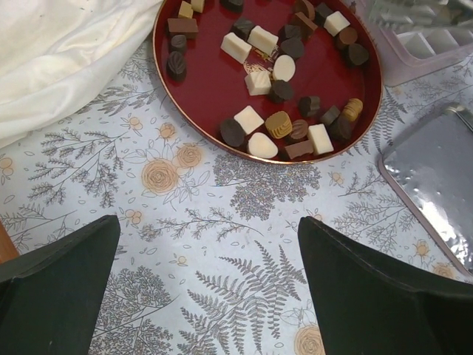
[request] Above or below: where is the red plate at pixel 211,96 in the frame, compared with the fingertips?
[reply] above
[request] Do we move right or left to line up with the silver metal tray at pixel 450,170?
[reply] right
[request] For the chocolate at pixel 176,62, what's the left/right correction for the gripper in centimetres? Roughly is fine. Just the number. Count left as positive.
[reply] 4
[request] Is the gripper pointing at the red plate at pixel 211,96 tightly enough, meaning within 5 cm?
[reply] nope
